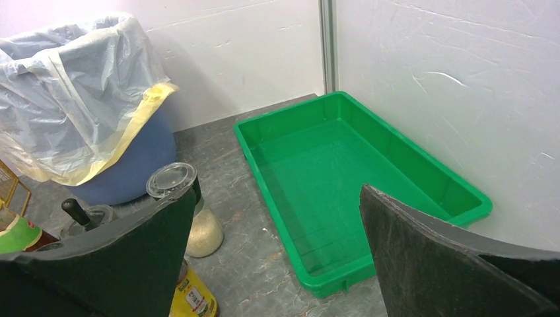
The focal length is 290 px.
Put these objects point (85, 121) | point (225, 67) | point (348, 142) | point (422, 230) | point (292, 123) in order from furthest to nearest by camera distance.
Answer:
point (225, 67) > point (292, 123) > point (348, 142) > point (85, 121) > point (422, 230)

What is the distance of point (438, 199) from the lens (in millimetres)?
405

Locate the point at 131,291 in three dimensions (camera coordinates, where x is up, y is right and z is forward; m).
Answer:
(-0.041, -0.045, 0.087)

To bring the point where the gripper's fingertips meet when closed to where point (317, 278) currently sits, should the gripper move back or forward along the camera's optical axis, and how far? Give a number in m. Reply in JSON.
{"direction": "forward", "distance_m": 0.147}

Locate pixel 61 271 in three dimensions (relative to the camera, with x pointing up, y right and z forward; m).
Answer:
(-0.024, -0.046, 0.059)

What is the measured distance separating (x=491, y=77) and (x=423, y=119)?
0.131 meters

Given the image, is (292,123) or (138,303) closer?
(138,303)

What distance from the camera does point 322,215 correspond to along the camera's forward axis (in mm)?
434

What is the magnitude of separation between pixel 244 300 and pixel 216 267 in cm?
6.5

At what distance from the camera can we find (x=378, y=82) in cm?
53.9

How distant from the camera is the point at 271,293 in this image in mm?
353

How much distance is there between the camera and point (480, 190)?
1.218 ft

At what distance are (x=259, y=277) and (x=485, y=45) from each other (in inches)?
15.05

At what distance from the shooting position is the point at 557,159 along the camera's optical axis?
274mm

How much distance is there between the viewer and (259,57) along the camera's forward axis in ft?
2.199

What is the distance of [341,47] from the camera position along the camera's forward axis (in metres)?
0.644

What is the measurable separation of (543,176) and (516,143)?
41 mm

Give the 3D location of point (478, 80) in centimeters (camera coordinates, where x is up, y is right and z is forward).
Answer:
(9.2, 23.4, 33.1)

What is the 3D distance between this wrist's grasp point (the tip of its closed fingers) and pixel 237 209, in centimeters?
33.6

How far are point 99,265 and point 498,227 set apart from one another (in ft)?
1.442

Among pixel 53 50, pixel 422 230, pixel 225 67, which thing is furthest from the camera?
pixel 225 67

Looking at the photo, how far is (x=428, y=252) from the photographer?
0.270 ft

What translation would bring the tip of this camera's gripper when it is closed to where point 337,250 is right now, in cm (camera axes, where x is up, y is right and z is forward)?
(-10.6, 8.1, 23.5)

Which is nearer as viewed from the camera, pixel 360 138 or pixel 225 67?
pixel 360 138

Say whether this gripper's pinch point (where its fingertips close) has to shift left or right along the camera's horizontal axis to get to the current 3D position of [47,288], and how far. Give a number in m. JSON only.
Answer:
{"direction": "left", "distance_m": 0.045}

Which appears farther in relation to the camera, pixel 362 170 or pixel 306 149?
pixel 306 149

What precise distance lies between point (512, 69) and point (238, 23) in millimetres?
504
